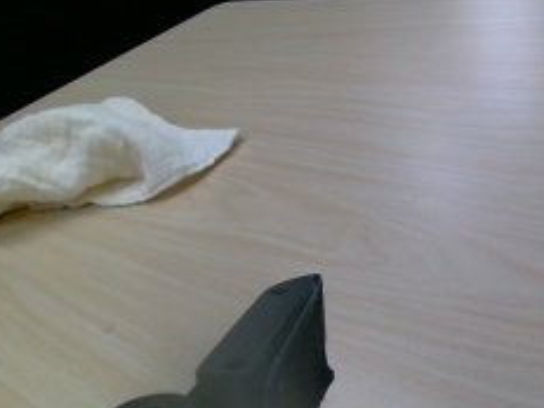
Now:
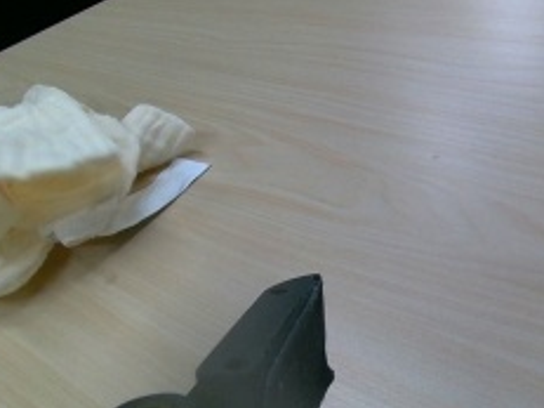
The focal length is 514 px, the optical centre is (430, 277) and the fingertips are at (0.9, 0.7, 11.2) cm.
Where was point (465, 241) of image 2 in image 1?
[441, 279]
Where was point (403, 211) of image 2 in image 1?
[383, 251]
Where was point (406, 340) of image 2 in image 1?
[385, 375]
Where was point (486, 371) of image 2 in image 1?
[460, 401]
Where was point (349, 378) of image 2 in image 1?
out of view
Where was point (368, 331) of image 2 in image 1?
[349, 368]
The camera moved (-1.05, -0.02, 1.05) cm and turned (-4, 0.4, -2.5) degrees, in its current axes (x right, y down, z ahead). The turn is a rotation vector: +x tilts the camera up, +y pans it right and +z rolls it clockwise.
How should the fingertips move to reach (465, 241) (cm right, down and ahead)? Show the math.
Same point in image 1: (441, 279)
Lens distortion: small
Corrected for the turn = (441, 279) rotated by (4, -0.4, 2.5) degrees = (438, 243)
Parallax in x = 438 - 465 = -27 px
Pixels from centre = 438 - 430 = 8 px
Depth = (focal length * move right - pixels from centre * move ahead) / parallax = (514 * (-1.05) - 8 * 1.05) / (-27) = (-539.7 - 8.4) / (-27) = -548.1 / (-27) = 20.3 cm
Right of the camera = (x - centre x) * depth / focal length = (465 - 430) * 20.3 / 514 = 1.4 cm
Down from the camera = (y - centre y) * depth / focal length = (241 - 277) * 20.3 / 514 = -1.4 cm
From the fingertips = (right, down, depth) - fingertips = (1.4, -1.4, 20.3) - (0.9, 0.7, 11.2) = (0.5, -2.1, 9.1) cm
Between the fingers? no
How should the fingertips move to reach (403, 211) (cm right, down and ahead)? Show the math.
Same point in image 1: (383, 251)
Lens distortion: small
Corrected for the turn = (383, 251) rotated by (4, -0.4, 2.5) degrees = (381, 213)
Parallax in x = 381 - 403 = -22 px
Pixels from centre = 381 - 430 = -49 px
Depth = (focal length * move right - pixels from centre * move ahead) / parallax = (514 * (-1.05) - (-49) * 1.05) / (-22) = (-539.7 - (-51.45)) / (-22) = -488.25 / (-22) = 22.2 cm
Right of the camera = (x - centre x) * depth / focal length = (403 - 430) * 22.2 / 514 = -1.2 cm
Down from the camera = (y - centre y) * depth / focal length = (211 - 277) * 22.2 / 514 = -2.9 cm
From the fingertips = (right, down, depth) - fingertips = (-1.2, -2.9, 22.2) - (0.9, 0.7, 11.2) = (-2.1, -3.6, 11.0) cm
Between the fingers? no
